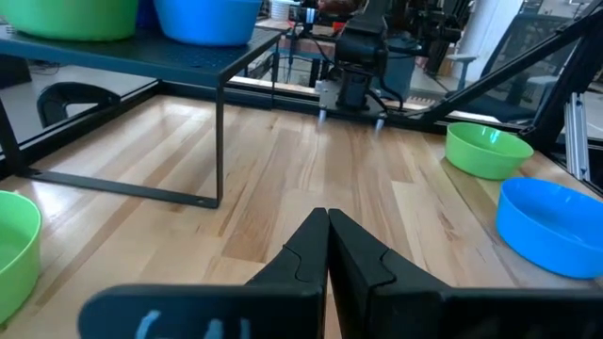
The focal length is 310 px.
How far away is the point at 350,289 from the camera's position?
0.075m

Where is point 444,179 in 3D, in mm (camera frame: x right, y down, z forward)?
(196, 10, 424)

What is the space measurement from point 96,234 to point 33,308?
6.9 centimetres

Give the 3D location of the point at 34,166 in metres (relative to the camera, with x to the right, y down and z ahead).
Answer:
(-0.287, -0.007, 0.321)

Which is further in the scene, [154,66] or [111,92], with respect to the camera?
[111,92]

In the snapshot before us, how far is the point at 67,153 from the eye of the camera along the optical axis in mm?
352

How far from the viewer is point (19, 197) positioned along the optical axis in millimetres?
213

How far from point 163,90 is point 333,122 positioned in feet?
1.049

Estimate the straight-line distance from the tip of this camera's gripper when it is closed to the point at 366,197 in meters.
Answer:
0.258

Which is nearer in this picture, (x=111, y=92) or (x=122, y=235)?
(x=122, y=235)

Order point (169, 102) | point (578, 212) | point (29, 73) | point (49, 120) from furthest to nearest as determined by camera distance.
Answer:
1. point (29, 73)
2. point (169, 102)
3. point (49, 120)
4. point (578, 212)

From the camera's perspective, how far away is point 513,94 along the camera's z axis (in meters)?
2.115

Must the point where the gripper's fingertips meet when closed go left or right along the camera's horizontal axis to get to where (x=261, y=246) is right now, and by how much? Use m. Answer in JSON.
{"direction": "left", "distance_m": 0.047}

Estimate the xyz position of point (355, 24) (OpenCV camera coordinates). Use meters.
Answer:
(0.086, -0.247, 0.505)

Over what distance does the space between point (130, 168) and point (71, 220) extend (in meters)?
0.095

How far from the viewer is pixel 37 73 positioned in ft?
8.963

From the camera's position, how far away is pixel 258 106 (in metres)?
0.571

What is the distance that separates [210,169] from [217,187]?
7.8cm

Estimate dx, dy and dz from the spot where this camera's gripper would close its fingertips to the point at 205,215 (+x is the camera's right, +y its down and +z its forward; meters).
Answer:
(-0.104, 0.022, 0.183)

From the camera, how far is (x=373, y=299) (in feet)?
0.198

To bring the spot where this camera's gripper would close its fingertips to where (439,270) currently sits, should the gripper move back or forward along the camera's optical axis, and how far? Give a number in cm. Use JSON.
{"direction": "forward", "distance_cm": 16.1}

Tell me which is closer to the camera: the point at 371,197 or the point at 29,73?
the point at 371,197

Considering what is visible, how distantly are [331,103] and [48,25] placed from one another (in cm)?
41.7

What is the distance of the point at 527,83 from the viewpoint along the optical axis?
6.703ft

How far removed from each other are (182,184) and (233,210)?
0.072 m

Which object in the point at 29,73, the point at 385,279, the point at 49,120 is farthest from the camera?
the point at 29,73

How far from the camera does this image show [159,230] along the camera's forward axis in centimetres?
26.8
